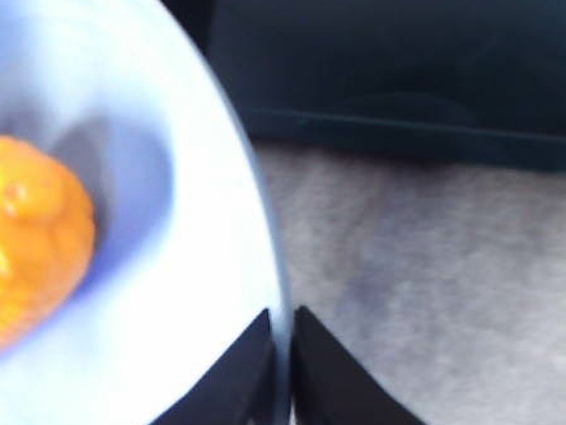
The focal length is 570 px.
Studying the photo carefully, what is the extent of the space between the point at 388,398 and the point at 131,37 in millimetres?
99

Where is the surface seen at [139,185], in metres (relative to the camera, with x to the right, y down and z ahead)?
(-0.036, -0.007, 0.145)

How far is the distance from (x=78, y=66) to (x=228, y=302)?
72 millimetres

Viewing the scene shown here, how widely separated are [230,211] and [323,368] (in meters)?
0.048

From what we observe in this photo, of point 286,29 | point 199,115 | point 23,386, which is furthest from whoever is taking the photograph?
point 286,29

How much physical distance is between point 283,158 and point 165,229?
0.314 feet

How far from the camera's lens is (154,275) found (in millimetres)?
145

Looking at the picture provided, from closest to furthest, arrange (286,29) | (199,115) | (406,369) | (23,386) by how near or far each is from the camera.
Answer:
(199,115) < (23,386) < (406,369) < (286,29)

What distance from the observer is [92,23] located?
0.138 m

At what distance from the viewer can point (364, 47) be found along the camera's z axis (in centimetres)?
20.7

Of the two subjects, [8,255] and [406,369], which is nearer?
[8,255]

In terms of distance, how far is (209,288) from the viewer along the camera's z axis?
136 mm

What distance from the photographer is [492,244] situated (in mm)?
181

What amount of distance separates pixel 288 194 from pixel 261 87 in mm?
47

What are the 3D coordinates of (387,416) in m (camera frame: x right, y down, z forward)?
(0.014, 0.027, 0.079)

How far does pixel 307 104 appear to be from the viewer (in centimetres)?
22.1

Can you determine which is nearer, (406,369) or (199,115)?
(199,115)

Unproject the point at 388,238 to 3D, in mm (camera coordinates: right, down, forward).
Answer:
(37, 9, 202)

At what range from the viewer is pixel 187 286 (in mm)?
139

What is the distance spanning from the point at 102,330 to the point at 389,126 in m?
0.113

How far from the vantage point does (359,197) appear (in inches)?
8.22

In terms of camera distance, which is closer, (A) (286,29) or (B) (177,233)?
(B) (177,233)

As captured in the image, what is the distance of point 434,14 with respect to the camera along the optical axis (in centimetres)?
19.1
